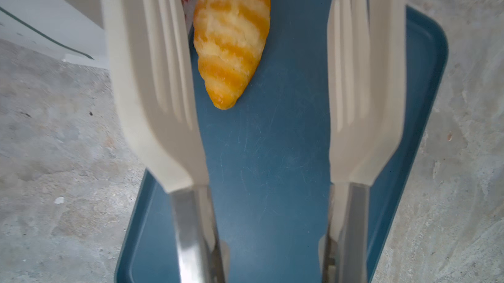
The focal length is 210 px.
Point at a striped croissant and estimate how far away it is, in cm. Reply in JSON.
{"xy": [233, 7], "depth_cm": 16.6}
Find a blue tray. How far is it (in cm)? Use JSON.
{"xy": [265, 139], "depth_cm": 22.3}
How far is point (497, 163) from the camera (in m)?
0.269
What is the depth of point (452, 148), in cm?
25.9
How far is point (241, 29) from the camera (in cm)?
17.2
